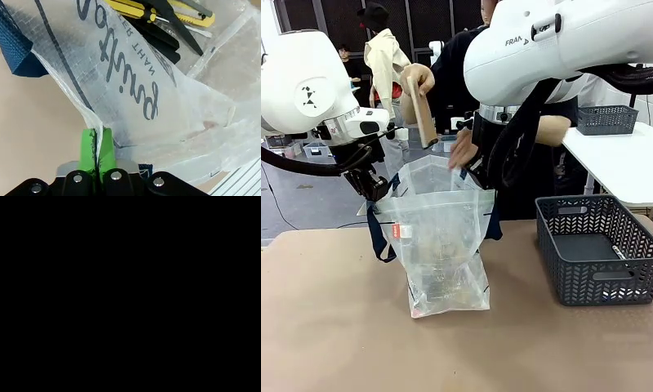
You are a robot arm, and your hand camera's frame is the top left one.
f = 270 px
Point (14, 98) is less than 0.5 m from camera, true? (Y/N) Y.
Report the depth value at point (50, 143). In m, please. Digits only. 0.39
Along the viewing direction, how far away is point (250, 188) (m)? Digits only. 0.35
